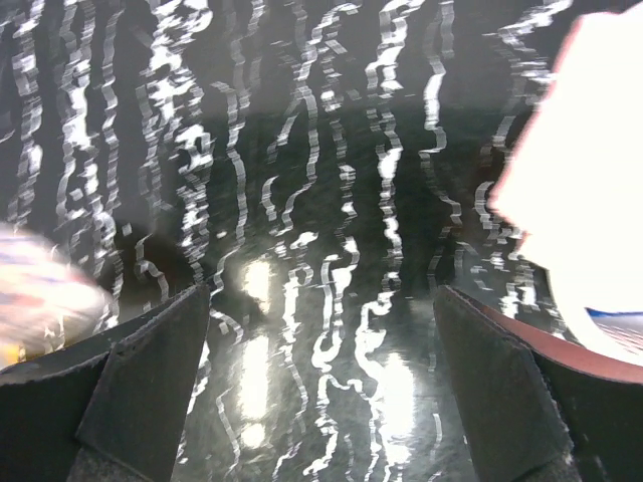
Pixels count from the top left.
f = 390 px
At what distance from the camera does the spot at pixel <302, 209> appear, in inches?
About 14.3 in

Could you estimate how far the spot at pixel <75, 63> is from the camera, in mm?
About 404 mm

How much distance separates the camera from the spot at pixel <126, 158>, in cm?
About 39.4 cm

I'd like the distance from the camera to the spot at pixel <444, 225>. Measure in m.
About 0.340 m

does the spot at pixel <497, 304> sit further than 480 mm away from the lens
No

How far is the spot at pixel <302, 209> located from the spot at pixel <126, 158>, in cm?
About 19.1 cm

